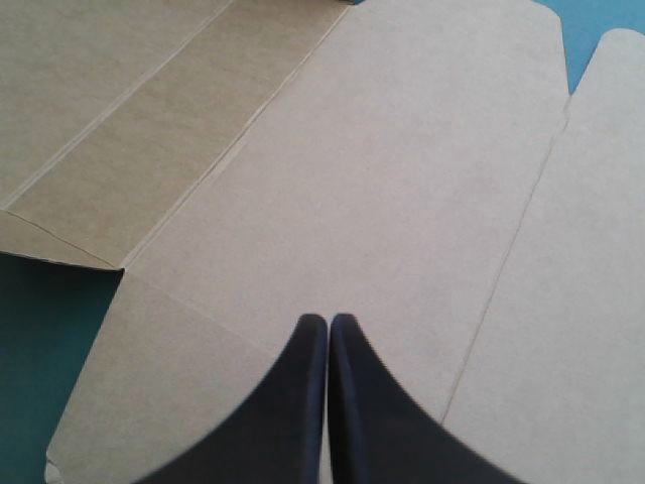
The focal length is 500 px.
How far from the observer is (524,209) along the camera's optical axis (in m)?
0.31

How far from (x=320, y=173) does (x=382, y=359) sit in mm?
125

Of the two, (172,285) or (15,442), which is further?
(172,285)

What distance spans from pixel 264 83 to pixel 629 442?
307mm

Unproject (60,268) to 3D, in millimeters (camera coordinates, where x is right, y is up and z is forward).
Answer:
(-146, -28, 281)

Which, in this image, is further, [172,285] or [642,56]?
[642,56]

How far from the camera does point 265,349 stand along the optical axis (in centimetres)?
25.9

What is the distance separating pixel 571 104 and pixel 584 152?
4.6cm

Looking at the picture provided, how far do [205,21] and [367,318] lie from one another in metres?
0.28

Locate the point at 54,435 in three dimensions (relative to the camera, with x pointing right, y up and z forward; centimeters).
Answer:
(-12.4, -10.1, 23.4)

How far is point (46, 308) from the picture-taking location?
0.881ft

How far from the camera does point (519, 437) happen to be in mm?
240

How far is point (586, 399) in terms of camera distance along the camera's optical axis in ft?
0.82

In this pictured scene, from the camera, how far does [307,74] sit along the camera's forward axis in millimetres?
373

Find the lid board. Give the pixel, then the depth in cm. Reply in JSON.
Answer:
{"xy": [383, 171], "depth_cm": 32.6}

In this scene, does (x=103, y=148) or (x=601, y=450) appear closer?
(x=601, y=450)

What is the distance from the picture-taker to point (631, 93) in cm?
37.2

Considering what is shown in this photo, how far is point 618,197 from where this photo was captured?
32.0 centimetres
